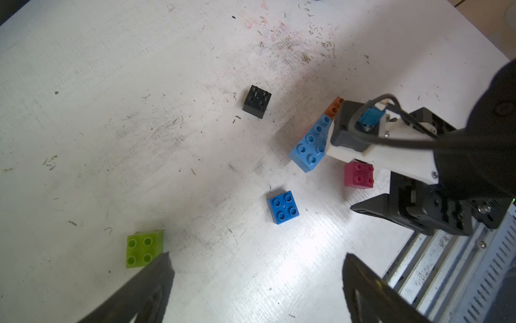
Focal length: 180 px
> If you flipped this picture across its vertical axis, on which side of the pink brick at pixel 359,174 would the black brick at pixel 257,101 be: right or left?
Right
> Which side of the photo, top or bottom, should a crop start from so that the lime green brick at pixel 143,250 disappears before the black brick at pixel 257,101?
Bottom
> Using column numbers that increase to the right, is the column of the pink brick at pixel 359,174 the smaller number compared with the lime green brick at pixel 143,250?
No
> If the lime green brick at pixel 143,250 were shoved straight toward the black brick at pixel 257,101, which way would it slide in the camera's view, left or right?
Right
